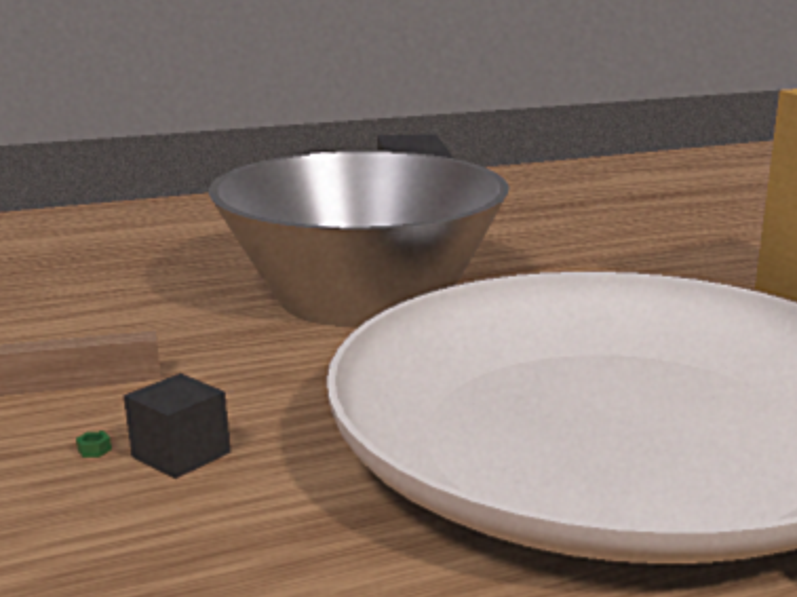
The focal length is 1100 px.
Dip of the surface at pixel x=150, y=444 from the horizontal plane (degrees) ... 90°
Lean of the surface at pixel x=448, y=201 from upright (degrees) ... 27°
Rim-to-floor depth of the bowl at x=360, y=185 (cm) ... 5 cm
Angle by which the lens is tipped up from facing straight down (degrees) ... 69°
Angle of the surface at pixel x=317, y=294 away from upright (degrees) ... 28°
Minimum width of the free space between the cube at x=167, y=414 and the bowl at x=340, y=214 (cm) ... 8 cm
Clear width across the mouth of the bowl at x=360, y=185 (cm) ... 12 cm
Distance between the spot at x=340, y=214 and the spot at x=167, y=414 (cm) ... 21 cm
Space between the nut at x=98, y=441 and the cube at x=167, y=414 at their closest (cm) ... 1 cm
